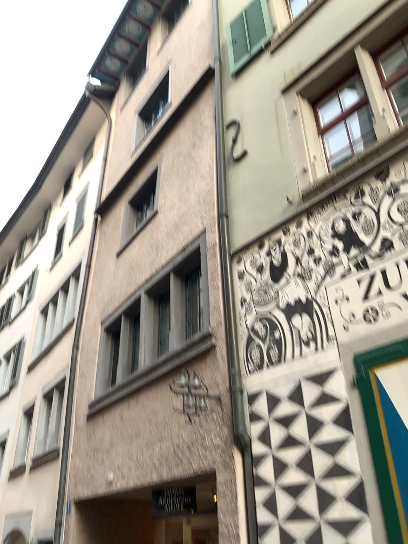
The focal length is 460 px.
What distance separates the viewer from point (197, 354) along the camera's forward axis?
4551mm

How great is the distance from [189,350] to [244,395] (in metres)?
0.70

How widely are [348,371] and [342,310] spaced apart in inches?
20.1

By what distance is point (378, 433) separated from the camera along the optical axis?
10.5 feet

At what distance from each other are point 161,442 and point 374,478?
252 centimetres

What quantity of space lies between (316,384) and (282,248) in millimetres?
1381

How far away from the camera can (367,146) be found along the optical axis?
4.15 meters

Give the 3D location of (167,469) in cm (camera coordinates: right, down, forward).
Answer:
(-40, 213, 488)

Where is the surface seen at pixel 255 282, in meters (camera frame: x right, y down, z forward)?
(0.51, 0.12, 4.63)

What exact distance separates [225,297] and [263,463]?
5.58ft

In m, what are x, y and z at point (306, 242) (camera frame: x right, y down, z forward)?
(0.95, -0.27, 4.28)

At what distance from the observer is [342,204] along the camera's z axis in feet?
13.5

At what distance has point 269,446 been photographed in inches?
153

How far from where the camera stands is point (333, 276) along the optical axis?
12.9 ft

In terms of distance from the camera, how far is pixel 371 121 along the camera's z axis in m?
4.39

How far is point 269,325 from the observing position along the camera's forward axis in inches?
169

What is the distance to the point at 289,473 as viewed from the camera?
3658 mm

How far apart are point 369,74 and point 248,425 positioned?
11.8 ft
